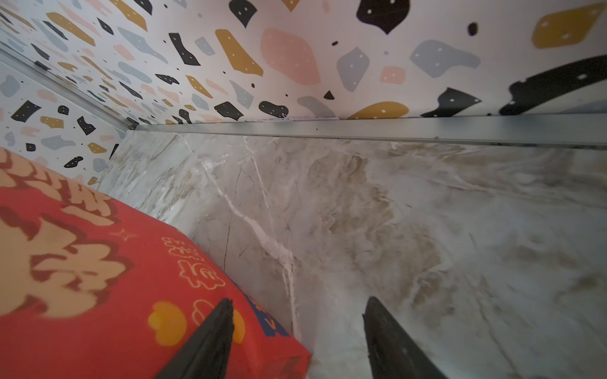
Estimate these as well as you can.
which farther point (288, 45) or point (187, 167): point (187, 167)
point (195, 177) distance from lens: 31.2 centimeters
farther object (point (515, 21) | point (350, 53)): point (350, 53)
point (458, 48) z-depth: 13.4 centimeters
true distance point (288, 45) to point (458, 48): 12.6 centimeters
